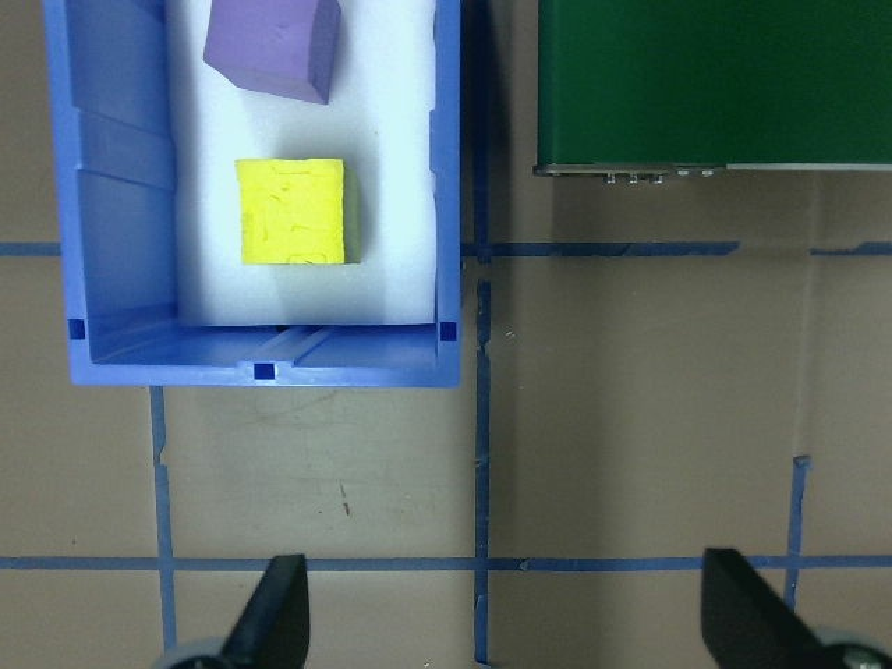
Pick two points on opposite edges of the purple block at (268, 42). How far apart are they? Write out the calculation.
Physical size ≈ 7.6 cm
Edge pixels: (208, 33), (334, 52)
Size in pixels = √((334 - 208)² + (52 - 33)²) = 127 px
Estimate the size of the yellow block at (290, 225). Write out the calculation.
Physical size ≈ 6.0 cm
Edge pixels: (289, 161), (291, 263)
Size in pixels = √((291 - 289)² + (263 - 161)²) = 102 px
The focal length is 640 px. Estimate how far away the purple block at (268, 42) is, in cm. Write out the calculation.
Distance from the camera = focal length · physical size / size in pixels = 640 · 7.6 / 127 = 38.3 cm
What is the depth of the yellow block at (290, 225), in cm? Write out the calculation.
Distance from the camera = focal length · physical size / size in pixels = 640 · 6.0 / 102 = 37.6 cm
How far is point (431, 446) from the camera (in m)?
0.47
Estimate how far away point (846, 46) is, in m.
0.36
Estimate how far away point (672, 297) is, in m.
0.47
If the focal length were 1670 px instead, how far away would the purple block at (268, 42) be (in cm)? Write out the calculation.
Distance from the camera = focal length · physical size / size in pixels = 1670 · 7.6 / 127 = 99.9 cm
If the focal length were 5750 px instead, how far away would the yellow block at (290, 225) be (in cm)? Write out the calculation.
Distance from the camera = focal length · physical size / size in pixels = 5750 · 6.0 / 102 = 338.2 cm
